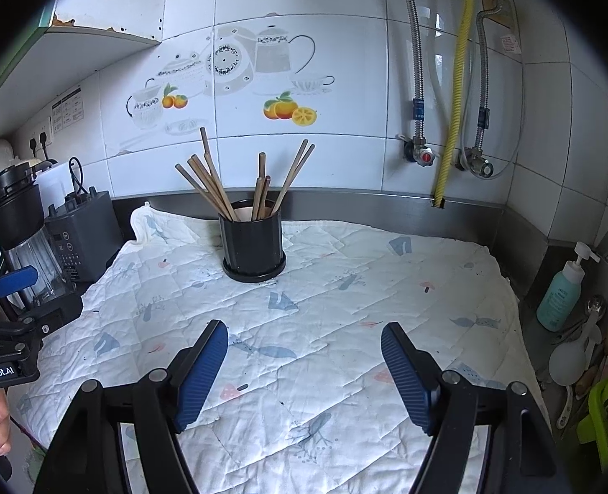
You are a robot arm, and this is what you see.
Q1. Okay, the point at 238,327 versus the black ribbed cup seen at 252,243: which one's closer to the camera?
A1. The point at 238,327

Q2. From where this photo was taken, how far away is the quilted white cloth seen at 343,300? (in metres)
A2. 0.383 m

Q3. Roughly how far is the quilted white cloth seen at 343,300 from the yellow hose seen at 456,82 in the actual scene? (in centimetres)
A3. 43.0 cm

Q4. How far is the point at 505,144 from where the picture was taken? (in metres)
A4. 0.403 m

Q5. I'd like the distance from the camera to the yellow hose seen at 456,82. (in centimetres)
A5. 32.4 cm

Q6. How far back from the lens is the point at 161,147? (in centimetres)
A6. 47.5 cm

